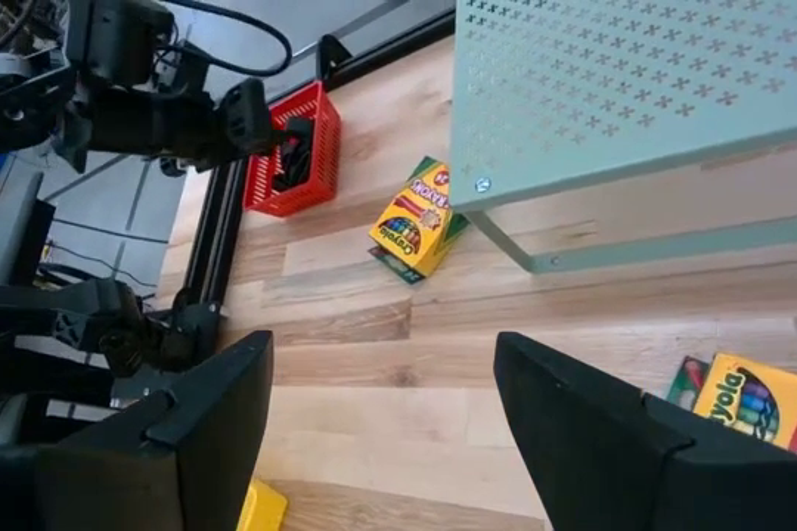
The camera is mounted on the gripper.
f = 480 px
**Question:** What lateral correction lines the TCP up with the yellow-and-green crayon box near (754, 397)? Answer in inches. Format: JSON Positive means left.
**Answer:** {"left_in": -8.4}

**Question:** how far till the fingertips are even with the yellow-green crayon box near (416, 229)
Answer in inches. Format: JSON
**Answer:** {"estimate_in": 13.3}

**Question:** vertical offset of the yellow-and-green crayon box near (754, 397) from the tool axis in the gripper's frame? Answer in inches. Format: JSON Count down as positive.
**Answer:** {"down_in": 3.9}

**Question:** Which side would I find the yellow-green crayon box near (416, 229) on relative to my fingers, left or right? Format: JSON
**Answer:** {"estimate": "right"}

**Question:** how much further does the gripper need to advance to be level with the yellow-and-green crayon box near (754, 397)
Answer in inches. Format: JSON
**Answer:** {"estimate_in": 4.7}

